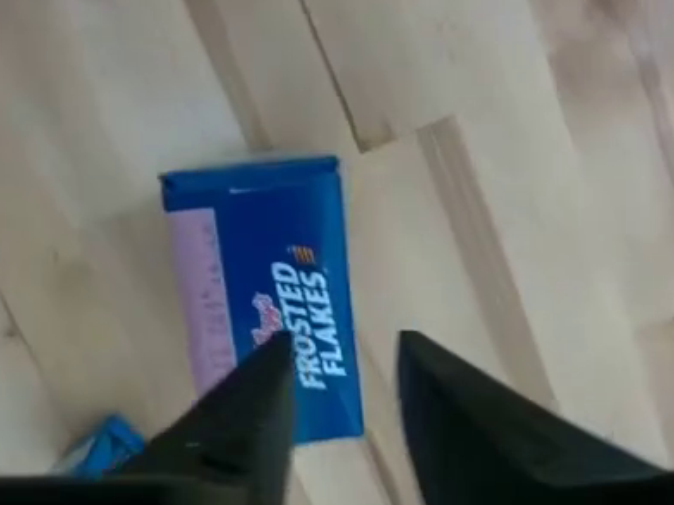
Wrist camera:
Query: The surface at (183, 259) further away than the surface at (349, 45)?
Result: no
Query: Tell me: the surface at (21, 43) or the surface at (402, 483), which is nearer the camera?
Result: surface at (21, 43)
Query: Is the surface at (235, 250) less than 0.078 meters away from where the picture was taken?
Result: no
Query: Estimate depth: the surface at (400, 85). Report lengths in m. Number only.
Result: 0.242
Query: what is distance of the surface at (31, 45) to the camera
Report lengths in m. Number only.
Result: 0.225
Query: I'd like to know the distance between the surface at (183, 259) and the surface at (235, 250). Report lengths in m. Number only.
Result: 0.013
